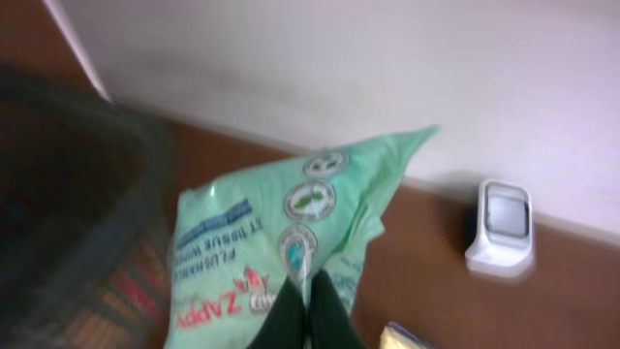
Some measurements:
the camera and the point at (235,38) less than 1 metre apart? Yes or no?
yes
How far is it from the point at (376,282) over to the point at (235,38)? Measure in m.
about 0.440 metres
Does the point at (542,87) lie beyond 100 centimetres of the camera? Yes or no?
no
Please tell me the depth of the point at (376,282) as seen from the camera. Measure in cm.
about 49.1 centimetres
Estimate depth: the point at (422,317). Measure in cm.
about 46.8 centimetres
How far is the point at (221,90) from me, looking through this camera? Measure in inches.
about 22.8 inches
